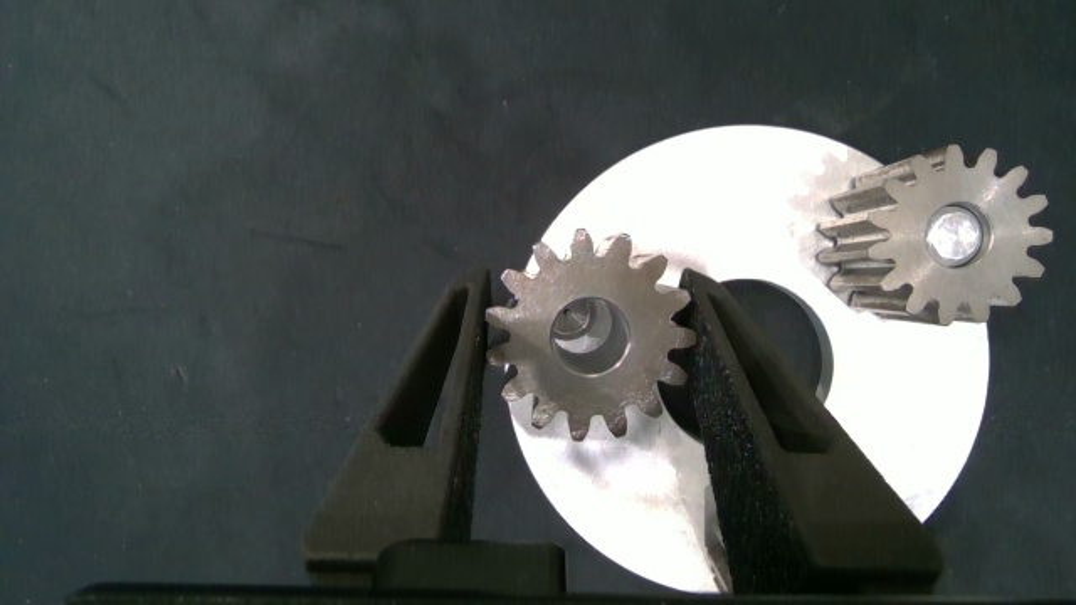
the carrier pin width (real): 1.3 centimetres
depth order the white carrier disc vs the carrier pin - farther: The white carrier disc
